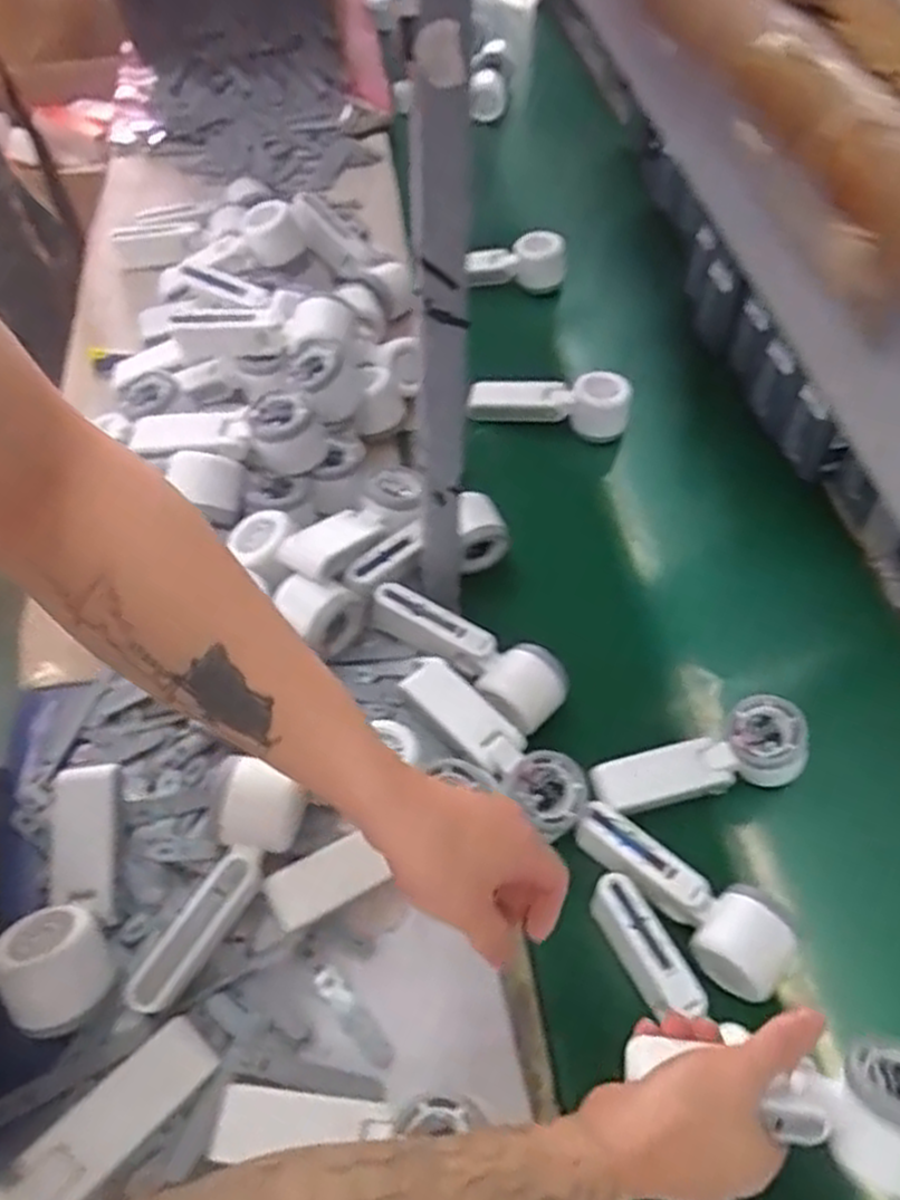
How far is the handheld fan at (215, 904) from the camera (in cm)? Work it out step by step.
Endpoints: (263, 763), (152, 1015)
True size ≈ 17.8 cm
Size in the image = √((263 - 152)² + (1015 - 763)²) = 275 px
Focal length ≈ 880 px
Depth = focal length · true size / size in the image = 880 · 17.8 / 275 = 57.0 cm
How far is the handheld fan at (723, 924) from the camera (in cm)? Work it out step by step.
Endpoints: (579, 820), (788, 975)
True size ≈ 17.9 cm
Size in the image = √((788 - 579)² + (975 - 820)²) = 260 px
Depth = focal length · true size / size in the image = 880 · 17.9 / 260 = 60.6 cm
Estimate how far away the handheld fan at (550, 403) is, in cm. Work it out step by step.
Endpoints: (471, 385), (629, 414)
True size ≈ 16.9 cm
Size in the image = √((629 - 471)² + (414 - 385)²) = 161 px
Depth = focal length · true size / size in the image = 880 · 16.9 / 161 = 92.4 cm
